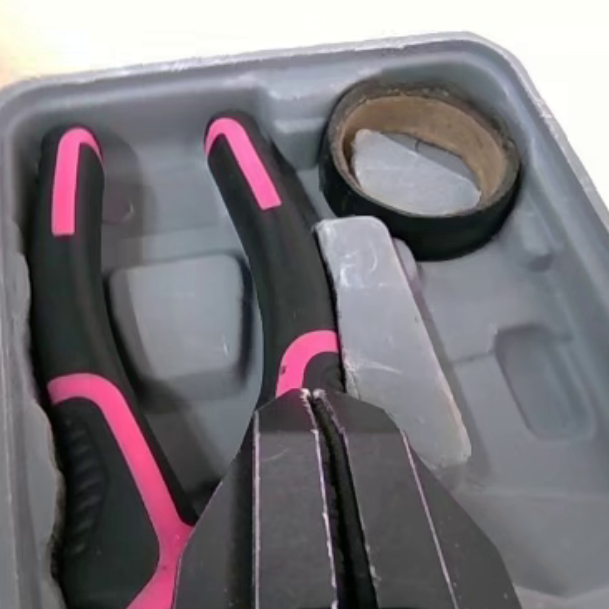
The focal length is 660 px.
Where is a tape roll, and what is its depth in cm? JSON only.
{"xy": [438, 116], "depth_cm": 13.2}
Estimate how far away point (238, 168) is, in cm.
12.2
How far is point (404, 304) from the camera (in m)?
0.111
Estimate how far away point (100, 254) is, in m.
0.116
